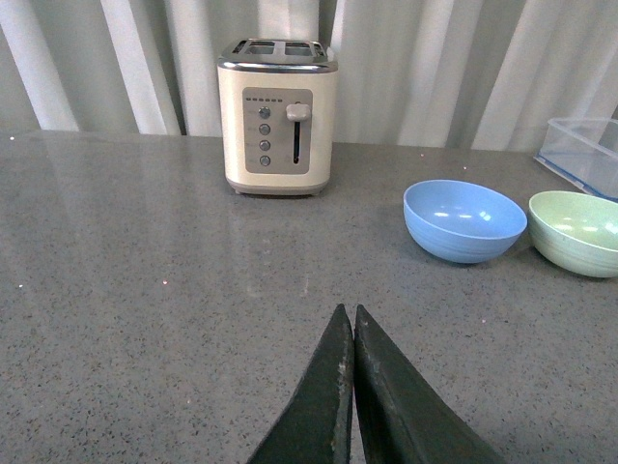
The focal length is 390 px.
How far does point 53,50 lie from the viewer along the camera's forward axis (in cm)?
69.1

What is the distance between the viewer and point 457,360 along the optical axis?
0.32 meters

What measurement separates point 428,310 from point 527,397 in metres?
0.11

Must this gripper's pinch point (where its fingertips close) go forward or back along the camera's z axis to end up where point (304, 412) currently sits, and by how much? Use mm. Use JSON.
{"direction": "back", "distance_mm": 38}

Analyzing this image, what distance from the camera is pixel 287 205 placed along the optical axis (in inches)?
21.40

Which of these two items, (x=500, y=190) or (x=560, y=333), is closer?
(x=560, y=333)

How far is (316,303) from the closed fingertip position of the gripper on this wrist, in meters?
0.28

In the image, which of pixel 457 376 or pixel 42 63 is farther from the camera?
pixel 42 63

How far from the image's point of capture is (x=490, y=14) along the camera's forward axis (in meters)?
0.65

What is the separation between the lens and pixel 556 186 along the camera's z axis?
64.0 cm

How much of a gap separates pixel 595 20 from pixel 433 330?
66.6cm

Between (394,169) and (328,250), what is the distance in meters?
0.29

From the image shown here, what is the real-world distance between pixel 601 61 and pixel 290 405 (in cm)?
88.1

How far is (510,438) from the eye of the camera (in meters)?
0.27

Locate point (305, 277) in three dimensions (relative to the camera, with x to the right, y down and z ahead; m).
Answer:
(-0.003, 0.042, 0.407)

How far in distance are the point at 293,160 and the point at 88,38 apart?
492 millimetres

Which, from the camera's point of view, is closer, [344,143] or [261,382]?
[261,382]

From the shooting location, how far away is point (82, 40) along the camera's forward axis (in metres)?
0.69

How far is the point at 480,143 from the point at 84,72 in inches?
30.77

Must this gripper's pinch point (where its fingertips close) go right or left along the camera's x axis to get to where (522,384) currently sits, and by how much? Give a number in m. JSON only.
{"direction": "right", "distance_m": 0.161}

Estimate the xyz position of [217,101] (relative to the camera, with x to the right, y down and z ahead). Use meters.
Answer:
(-0.175, -0.260, 0.737)

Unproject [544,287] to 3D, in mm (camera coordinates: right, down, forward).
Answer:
(252, 53, 409)

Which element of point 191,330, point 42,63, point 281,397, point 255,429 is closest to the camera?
point 255,429

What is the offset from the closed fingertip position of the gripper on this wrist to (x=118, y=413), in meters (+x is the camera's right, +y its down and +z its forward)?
(-0.144, 0.103, 0.169)

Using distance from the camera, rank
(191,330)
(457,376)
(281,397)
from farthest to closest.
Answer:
(191,330) > (457,376) > (281,397)

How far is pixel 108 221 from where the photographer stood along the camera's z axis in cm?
49.0

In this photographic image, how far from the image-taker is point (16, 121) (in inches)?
30.23
